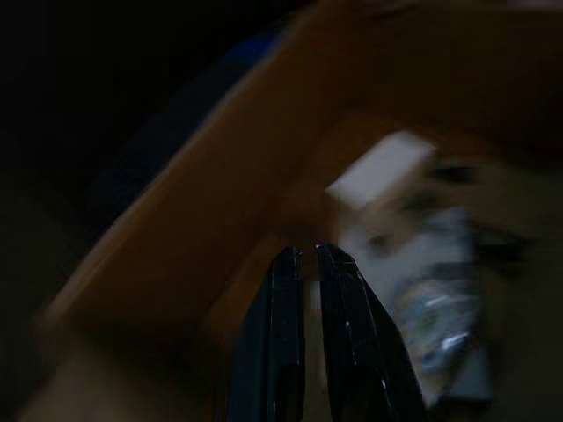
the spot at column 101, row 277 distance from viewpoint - 251 mm
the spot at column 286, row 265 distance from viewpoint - 94 mm
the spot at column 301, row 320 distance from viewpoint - 76 mm
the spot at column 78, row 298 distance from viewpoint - 242 mm
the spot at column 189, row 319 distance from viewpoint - 349 mm
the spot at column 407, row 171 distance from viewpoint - 355 mm
